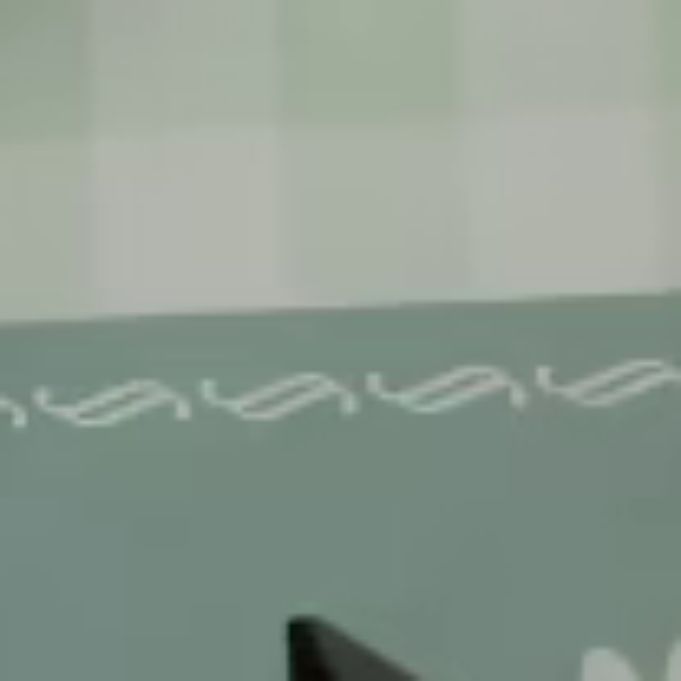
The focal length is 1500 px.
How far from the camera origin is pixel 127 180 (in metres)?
0.332

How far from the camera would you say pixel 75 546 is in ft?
1.061

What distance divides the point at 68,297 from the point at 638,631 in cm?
14.2

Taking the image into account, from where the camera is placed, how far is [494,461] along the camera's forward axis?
0.333 metres

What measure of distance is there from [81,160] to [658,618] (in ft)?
0.521

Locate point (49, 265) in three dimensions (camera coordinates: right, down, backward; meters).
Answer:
(-0.064, -0.017, -0.328)

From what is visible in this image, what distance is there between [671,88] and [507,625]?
0.402 feet

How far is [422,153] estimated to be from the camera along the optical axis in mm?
339

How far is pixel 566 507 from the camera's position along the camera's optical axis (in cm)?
33.4

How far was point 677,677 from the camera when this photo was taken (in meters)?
0.332

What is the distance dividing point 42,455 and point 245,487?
0.148ft

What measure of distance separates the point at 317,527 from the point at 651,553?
0.071 m

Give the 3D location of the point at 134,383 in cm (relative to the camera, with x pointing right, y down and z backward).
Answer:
(-4.5, 0.9, -32.8)

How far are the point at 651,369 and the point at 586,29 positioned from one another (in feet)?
0.251

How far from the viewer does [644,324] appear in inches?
13.35

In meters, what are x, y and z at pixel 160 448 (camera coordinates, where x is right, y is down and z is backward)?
(-0.039, 0.024, -0.327)

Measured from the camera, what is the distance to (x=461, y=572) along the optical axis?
330 mm

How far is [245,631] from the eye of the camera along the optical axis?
325mm
